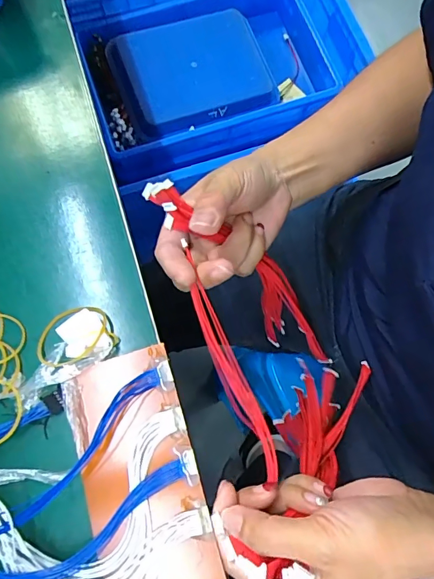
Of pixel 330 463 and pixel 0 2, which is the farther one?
pixel 0 2

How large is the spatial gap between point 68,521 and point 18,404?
0.083m

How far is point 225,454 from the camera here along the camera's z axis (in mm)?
982

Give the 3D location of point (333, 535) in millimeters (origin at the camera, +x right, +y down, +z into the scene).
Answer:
(65, 136, 237)

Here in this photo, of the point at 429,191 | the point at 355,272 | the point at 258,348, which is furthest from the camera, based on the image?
the point at 258,348

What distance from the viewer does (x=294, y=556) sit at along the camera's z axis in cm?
24.0

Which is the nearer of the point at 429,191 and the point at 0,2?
the point at 429,191

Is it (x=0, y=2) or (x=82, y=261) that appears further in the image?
(x=0, y=2)

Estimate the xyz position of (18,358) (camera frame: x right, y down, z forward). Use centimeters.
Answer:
(-14.2, 4.9, 30.7)

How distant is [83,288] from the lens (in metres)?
0.325

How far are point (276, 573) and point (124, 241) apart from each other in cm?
24.5

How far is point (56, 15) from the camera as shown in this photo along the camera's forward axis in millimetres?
405

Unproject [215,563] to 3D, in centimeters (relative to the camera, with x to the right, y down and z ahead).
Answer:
(-0.1, 16.9, 26.4)

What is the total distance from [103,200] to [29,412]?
166mm

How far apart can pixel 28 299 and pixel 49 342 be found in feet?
0.134

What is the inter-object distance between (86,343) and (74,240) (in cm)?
8.6

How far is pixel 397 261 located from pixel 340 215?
0.689 feet

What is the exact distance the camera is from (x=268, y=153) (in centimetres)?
34.4

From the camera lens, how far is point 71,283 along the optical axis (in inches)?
12.82

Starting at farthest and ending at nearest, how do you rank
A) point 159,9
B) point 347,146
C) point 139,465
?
point 159,9
point 347,146
point 139,465

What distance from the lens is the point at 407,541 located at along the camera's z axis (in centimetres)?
23.7

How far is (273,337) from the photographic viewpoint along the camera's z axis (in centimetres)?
43.5

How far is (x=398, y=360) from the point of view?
1.099 feet
